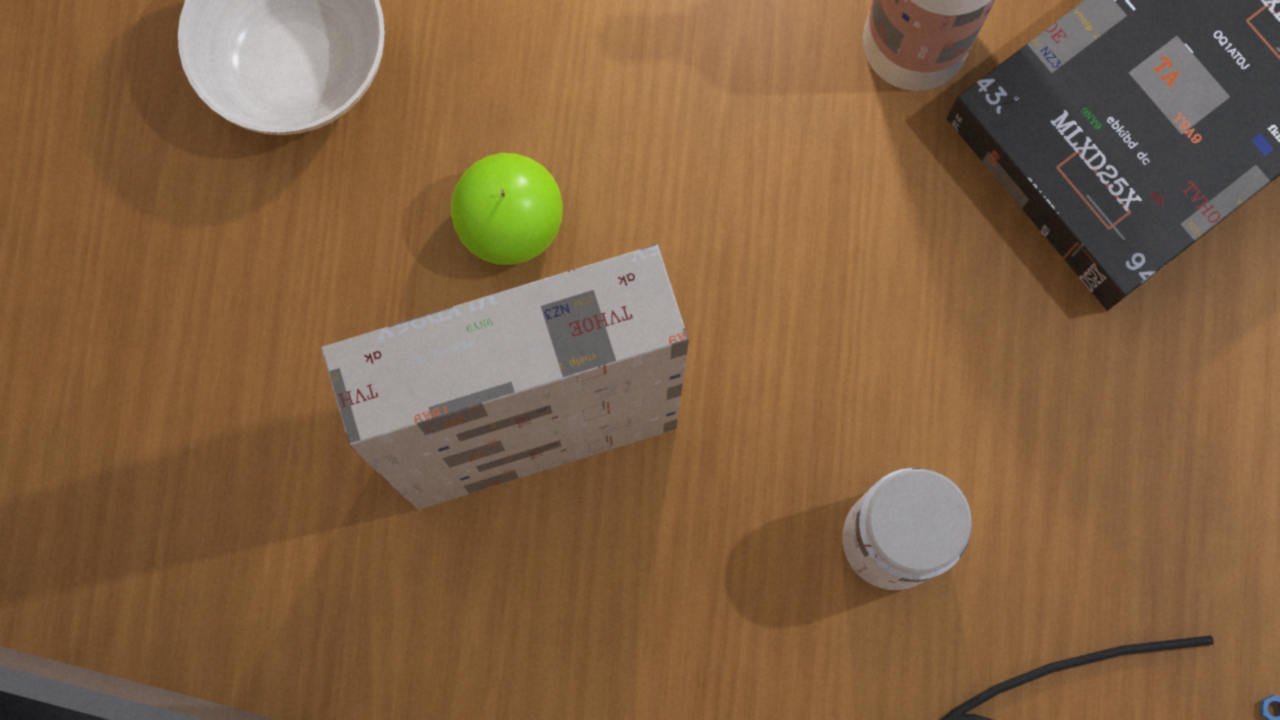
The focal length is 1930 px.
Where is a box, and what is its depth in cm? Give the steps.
Location: (515, 379)
Opposite edges: (346, 435), (685, 331)
Span in the image = √((685 - 346)² + (435 - 331)²) = 355 px
Physical span ≈ 18.5 cm
Depth = focal length × physical span / span in the image = 1930 × 18.5 / 355 = 100.6 cm
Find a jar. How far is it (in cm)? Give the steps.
Location: (907, 529)
Opposite edges: (881, 479), (931, 578)
Span in the image = √((931 - 881)² + (578 - 479)²) = 111 px
Physical span ≈ 6.8 cm
Depth = focal length × physical span / span in the image = 1930 × 6.8 / 111 = 118.2 cm
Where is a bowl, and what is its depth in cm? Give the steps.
Location: (281, 59)
Opposite edges: (183, 67), (378, 67)
Span in the image = 378 - 183 = 195 px
Physical span ≈ 13.3 cm
Depth = focal length × physical span / span in the image = 1930 × 13.3 / 195 = 131.6 cm
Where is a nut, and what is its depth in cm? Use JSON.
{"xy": [1265, 707], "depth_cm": 128.3}
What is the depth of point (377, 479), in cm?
131.8
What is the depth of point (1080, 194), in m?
1.30
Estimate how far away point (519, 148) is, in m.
1.36
